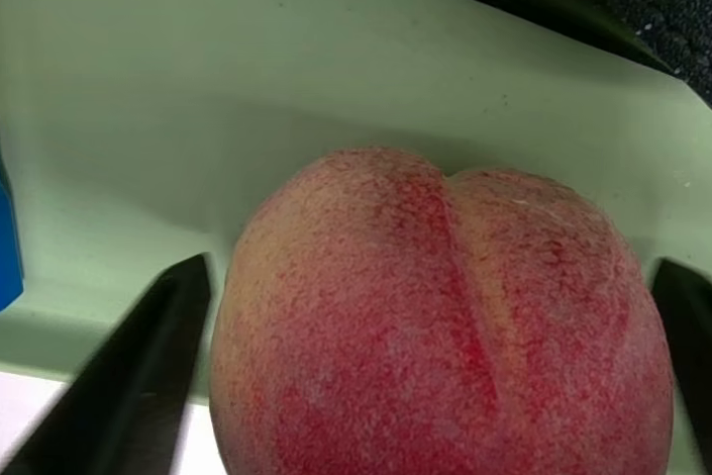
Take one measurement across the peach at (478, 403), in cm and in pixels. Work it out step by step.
Actual size ≈ 6.0 cm
Opposite edges: (211, 355), (672, 439)
Apparent size = √((672 − 211)² + (439 − 355)²) = 469 px
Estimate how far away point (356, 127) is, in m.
0.119
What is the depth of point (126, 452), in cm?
7.9
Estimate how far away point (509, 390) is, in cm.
7.2
